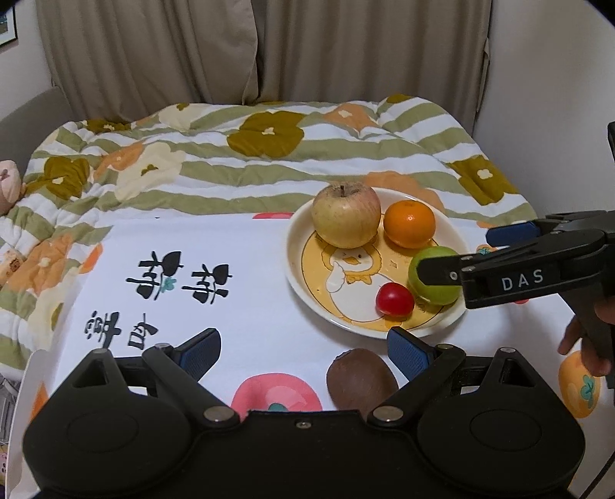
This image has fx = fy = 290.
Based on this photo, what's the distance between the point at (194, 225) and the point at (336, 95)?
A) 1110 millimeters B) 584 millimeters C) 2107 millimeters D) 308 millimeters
A
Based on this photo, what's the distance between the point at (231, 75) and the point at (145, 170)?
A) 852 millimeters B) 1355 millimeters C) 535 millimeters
C
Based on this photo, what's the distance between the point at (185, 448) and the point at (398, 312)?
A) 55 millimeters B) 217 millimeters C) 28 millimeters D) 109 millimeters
B
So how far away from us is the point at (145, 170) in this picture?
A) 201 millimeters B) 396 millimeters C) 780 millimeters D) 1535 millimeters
C
